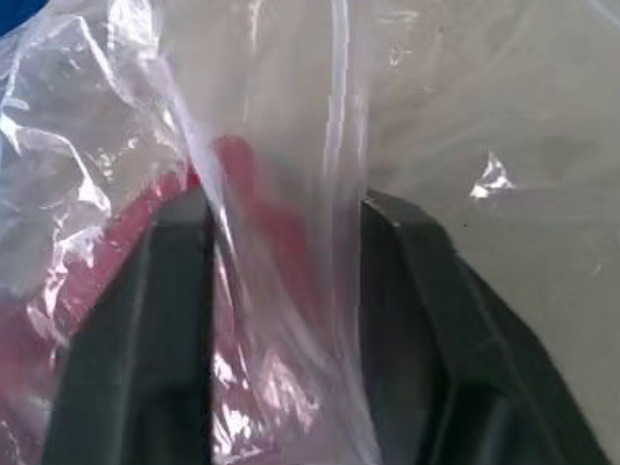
How far does pixel [430, 334] lie from the point of view of this shot?
Approx. 2.8 in
How far does pixel [462, 59] lie from the point of view of this shot?
Approx. 4.4 in
How far does pixel [471, 173] lie from the point of view of this shot?
Approx. 4.3 in
How far does pixel [415, 267] lie from the point of view of this shot?
Approx. 2.9 in
How far does pixel [431, 245] lie from the point of view of this shot?
Approx. 3.1 in
How far does pixel [339, 265] lie from the point of view of this shot?
Approx. 3.7 in
What distance is pixel [586, 145] from the camera at?
Approx. 4.1 in
Report the point-to-point distance between pixel [339, 265] and pixel [430, 334].
Approx. 1.0 in
